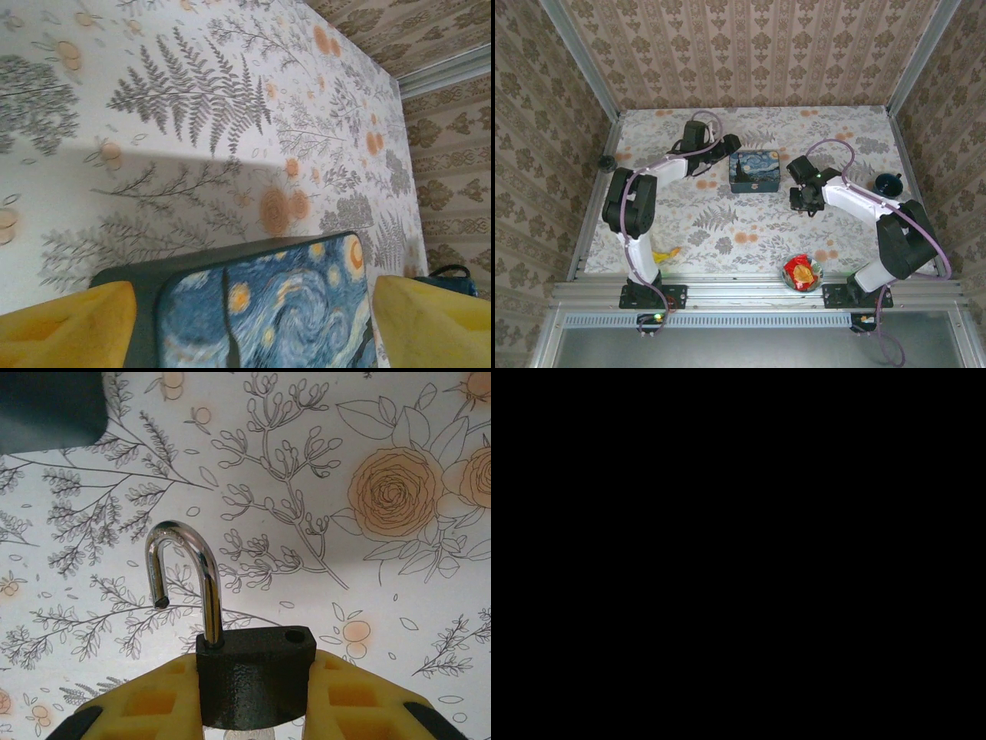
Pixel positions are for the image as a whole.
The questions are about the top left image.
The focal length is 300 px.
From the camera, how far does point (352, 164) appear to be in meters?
0.419

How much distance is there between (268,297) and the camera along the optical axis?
0.146 m

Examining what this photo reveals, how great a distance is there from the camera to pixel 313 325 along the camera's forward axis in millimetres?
168

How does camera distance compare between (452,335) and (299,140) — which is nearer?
(452,335)

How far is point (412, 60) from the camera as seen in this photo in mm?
607

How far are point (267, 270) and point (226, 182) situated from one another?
0.106 m

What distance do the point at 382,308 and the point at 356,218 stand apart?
32.8cm

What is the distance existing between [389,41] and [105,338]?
0.610 metres

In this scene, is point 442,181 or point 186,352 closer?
point 186,352

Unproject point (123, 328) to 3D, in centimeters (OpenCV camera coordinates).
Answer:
(-3.6, 4.2, 8.6)

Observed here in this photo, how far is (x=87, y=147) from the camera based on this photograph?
0.547ft

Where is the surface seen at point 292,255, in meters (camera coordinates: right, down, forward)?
(0.024, 0.039, 0.164)

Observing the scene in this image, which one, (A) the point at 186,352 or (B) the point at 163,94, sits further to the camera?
(B) the point at 163,94

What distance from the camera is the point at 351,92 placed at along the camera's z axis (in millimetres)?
456

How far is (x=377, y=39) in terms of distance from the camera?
0.520 meters

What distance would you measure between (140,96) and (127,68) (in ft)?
0.063

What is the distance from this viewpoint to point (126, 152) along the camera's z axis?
18.3 centimetres

